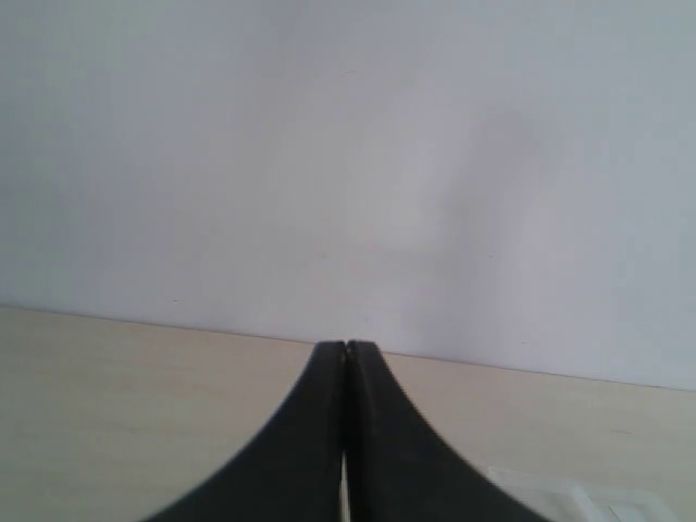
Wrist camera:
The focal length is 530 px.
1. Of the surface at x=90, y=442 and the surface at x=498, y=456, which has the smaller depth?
Closer: the surface at x=90, y=442
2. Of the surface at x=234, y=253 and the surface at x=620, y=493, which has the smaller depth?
Closer: the surface at x=620, y=493
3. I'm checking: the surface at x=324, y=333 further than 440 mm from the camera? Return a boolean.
True
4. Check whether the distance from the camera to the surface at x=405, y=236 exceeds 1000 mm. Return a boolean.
False
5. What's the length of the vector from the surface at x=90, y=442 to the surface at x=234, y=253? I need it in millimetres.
About 267 mm apart.
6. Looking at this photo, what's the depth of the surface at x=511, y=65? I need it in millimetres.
About 644 mm.
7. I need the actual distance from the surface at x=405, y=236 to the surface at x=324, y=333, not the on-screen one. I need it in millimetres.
It comes to 167 mm.
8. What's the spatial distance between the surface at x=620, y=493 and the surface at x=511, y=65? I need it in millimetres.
Best guess: 480 mm.
